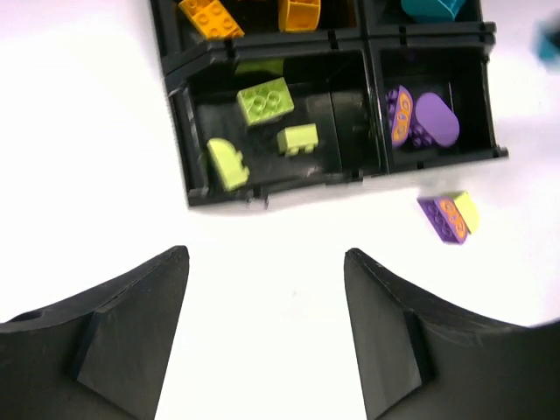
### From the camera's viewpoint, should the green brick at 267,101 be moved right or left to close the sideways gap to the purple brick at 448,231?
right

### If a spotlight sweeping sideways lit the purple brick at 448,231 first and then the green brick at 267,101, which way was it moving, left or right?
left

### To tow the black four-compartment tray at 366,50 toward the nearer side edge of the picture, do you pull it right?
yes

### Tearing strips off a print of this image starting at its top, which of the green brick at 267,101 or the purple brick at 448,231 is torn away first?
the green brick

